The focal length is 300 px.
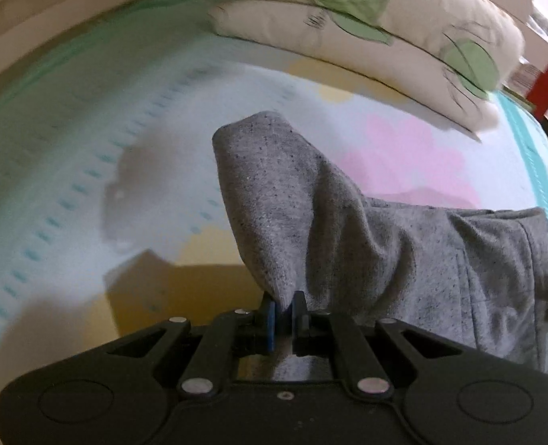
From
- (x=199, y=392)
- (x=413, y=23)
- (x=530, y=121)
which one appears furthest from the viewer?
(x=530, y=121)

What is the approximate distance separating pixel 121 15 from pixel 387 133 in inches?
28.19

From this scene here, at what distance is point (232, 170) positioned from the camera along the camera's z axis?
14.5 centimetres

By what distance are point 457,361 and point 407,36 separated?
1.814 feet

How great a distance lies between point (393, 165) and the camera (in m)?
0.365

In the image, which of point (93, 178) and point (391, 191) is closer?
point (93, 178)

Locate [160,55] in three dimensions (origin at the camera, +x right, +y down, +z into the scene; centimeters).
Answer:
(-20.9, -30.3, 44.3)

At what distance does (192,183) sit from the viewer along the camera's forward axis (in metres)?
0.283

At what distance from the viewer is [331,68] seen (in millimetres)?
509

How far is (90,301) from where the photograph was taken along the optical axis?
19.4 cm

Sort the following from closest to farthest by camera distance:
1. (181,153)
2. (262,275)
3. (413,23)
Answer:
(262,275)
(181,153)
(413,23)

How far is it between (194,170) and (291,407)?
27.3 cm

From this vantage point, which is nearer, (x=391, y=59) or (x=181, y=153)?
(x=181, y=153)

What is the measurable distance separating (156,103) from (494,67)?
0.588m

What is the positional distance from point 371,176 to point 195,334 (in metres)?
0.304

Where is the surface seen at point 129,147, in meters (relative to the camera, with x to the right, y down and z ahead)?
(-0.164, -0.085, 0.297)

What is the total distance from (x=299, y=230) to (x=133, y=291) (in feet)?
0.479

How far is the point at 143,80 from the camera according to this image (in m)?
0.384

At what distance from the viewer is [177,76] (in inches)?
15.94

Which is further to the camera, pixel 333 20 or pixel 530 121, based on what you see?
pixel 530 121

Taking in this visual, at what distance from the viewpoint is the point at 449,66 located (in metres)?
0.424

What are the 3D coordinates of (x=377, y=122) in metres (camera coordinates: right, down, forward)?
(0.161, -0.158, 0.423)

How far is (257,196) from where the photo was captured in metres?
0.142
